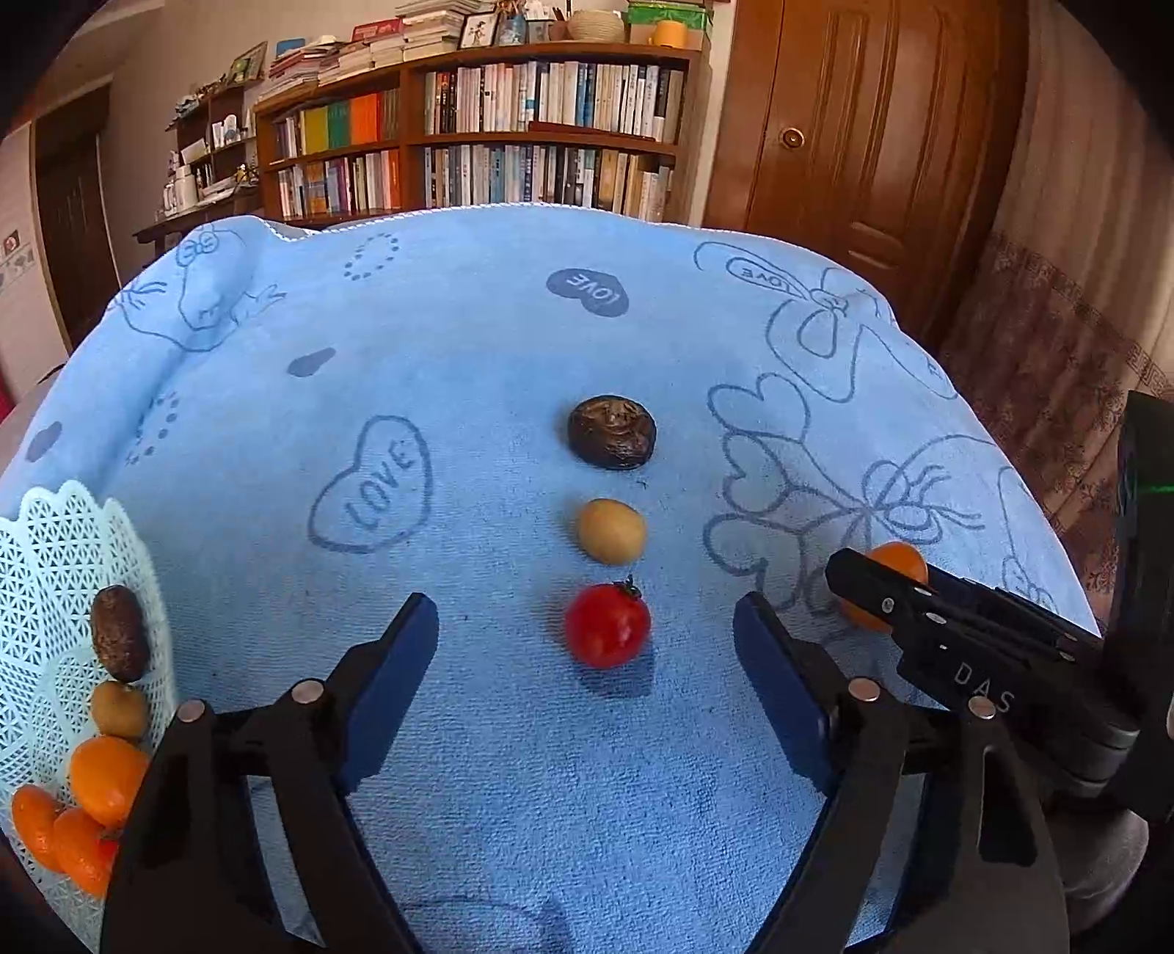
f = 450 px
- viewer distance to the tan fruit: 0.169 meters
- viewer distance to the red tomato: 0.141 meters
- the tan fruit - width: 0.028 meters
